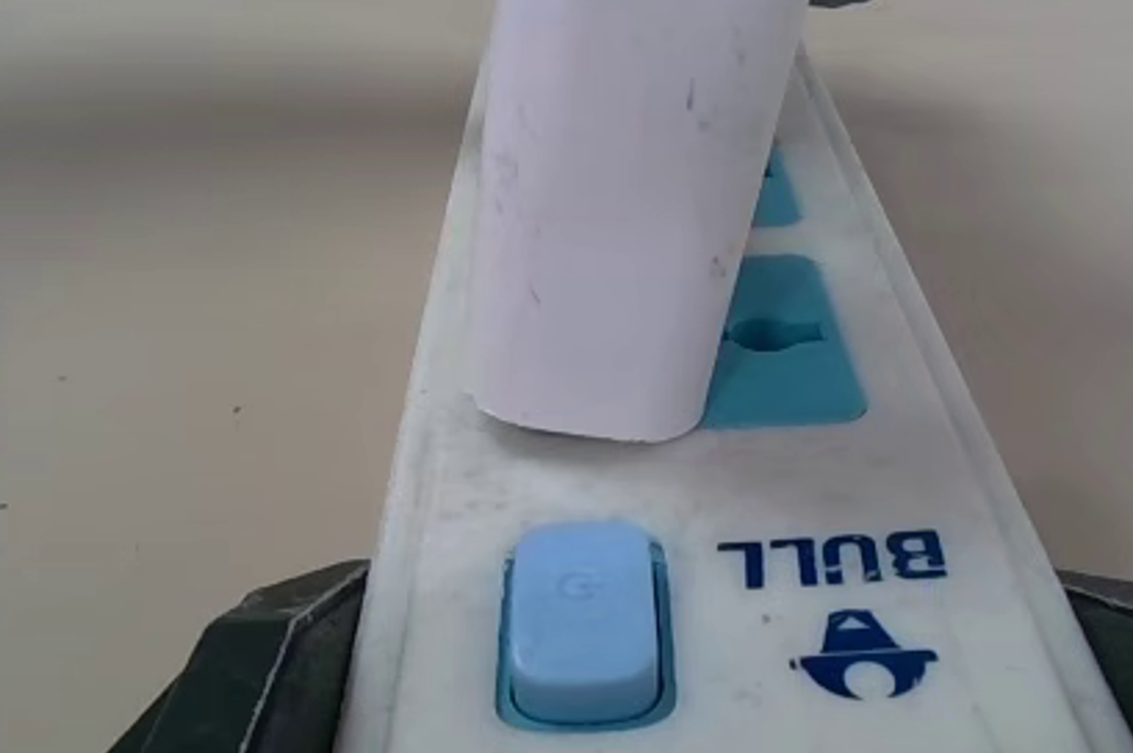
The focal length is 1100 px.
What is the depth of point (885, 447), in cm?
9.5
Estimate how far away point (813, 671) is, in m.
0.076
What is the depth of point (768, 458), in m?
0.094
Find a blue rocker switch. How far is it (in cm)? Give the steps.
Location: (583, 582)
Endpoints: (505, 624), (660, 624)
Size in the image = 660 - 505 = 155 px
Actual size ≈ 1.1 cm
Distance from the camera = focal length * actual size / size in the image = 1100 * 1.1 / 155 = 7.8 cm
